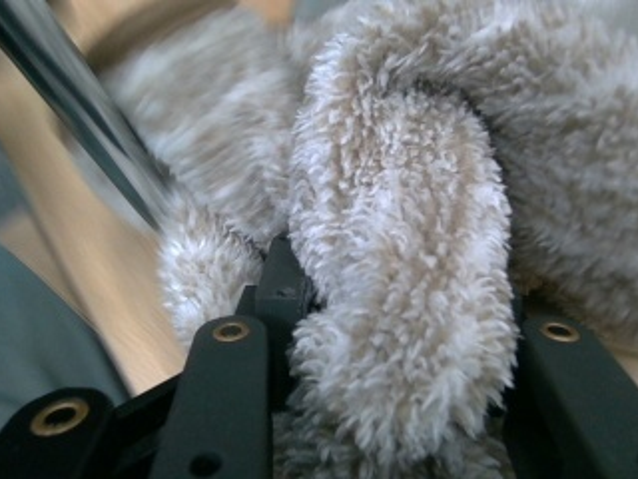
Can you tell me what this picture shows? It shows a close-up of a fluffy, beige-grey plush item between the black parts of a gripper, with a blurry background.
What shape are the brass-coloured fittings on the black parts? They are round rings with a hole in the middle.
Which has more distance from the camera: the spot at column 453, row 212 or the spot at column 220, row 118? the spot at column 220, row 118
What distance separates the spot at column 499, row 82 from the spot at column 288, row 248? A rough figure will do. 5 centimeters
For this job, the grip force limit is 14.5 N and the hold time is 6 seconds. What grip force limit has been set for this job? The grip force limit is 14.5 N.
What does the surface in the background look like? It looks like a light brown, wood-toned surface, though it is blurry.
